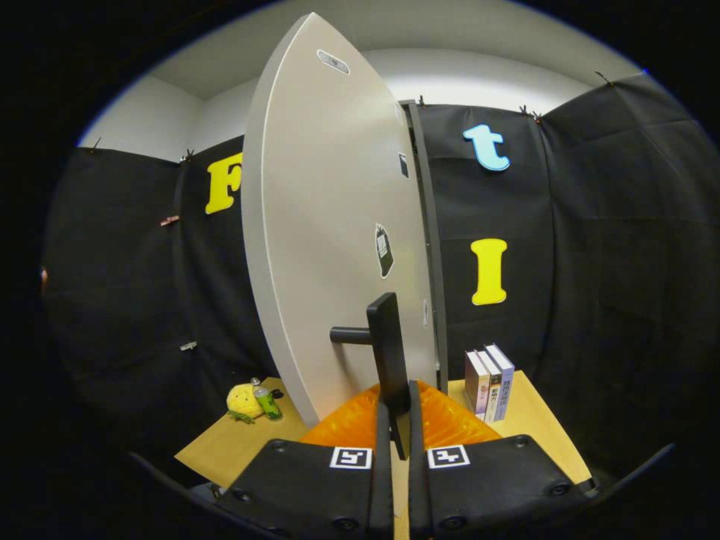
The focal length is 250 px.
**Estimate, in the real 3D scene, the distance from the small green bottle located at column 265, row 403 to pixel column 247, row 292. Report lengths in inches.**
Around 20.8 inches

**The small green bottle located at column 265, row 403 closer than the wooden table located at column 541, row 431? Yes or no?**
No

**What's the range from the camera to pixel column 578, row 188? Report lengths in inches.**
Around 23.4 inches

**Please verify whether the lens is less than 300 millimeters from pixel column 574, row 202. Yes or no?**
No

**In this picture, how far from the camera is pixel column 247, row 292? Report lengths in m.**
Around 0.977 meters

